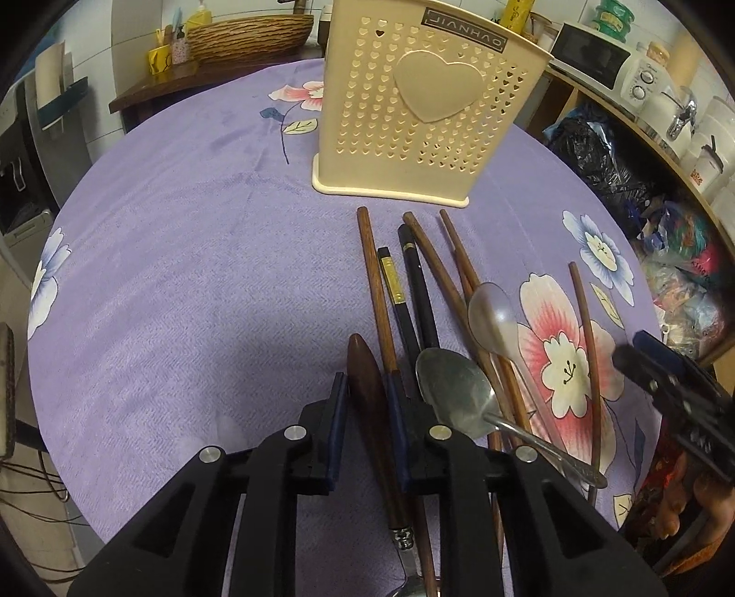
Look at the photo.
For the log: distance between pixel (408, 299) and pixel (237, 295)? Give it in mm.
It comes to 97 millimetres.
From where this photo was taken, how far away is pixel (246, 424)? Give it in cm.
About 11.1 centimetres.
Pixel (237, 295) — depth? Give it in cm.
That's 14.1 centimetres.
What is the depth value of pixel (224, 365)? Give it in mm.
About 122 millimetres from the camera.
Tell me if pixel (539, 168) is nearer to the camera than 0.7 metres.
yep
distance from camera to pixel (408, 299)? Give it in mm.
I'd say 163 millimetres.
